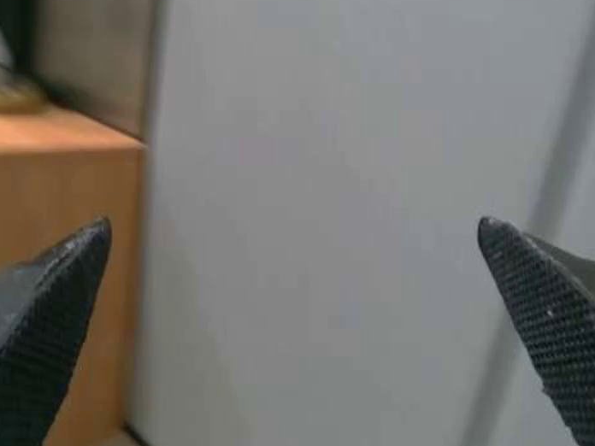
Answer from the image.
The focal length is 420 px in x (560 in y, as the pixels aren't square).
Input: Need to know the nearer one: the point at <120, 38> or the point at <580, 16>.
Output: The point at <580, 16>.
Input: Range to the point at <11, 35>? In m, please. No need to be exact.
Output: 0.78 meters.
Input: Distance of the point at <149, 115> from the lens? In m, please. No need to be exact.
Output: 0.67 meters.
